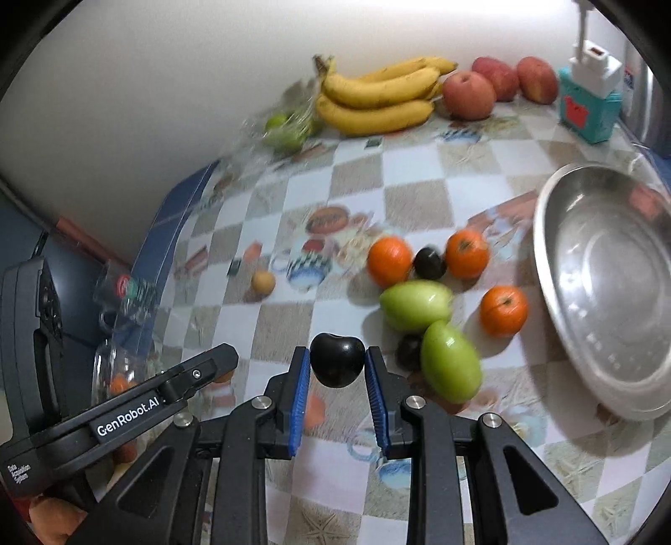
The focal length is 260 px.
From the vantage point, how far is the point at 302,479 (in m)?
0.178

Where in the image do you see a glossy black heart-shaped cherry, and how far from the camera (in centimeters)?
[336, 359], 12.0 centimeters

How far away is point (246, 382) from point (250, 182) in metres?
0.318

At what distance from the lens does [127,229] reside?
0.858m

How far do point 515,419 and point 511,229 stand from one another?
0.159 m

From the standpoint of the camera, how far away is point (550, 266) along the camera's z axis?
145 mm

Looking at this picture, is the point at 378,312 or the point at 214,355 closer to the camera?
the point at 214,355

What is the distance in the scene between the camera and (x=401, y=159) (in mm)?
269

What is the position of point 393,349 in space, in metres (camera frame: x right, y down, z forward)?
(0.047, 0.048, 0.197)

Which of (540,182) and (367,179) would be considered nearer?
(540,182)

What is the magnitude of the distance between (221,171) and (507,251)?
1.778 ft

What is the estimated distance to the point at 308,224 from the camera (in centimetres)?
29.2

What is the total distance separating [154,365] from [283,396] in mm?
375

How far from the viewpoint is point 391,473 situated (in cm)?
15.4

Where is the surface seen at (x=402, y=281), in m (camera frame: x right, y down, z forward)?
(0.054, -0.005, 0.199)

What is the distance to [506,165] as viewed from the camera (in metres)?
0.209

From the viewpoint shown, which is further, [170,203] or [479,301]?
[170,203]

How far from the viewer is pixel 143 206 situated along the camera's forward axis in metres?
0.717
